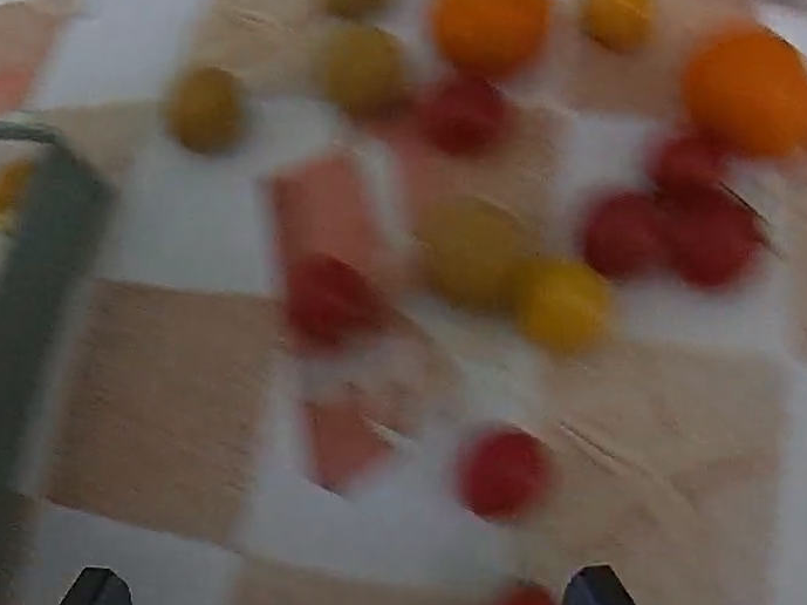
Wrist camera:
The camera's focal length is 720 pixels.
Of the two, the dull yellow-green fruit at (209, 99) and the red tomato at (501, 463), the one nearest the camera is the red tomato.
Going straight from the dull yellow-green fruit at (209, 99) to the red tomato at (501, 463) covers 0.129 meters.
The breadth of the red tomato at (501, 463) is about 0.020 meters.
